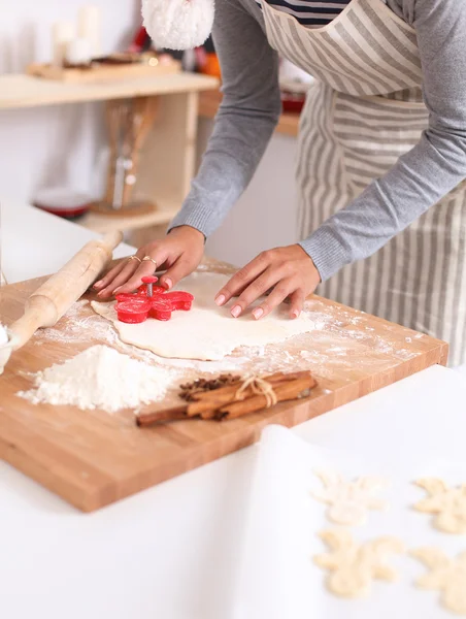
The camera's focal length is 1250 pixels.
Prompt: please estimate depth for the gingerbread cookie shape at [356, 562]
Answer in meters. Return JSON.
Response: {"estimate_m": 1.27}

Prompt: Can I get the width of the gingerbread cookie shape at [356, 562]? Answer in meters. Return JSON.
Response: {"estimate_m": 0.09}

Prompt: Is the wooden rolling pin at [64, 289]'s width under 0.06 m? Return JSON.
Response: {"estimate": true}

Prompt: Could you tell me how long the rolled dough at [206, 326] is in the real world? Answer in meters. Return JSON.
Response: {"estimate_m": 0.30}

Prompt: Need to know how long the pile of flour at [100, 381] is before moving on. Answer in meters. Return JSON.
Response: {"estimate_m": 0.19}

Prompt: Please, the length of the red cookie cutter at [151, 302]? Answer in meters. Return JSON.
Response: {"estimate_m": 0.11}

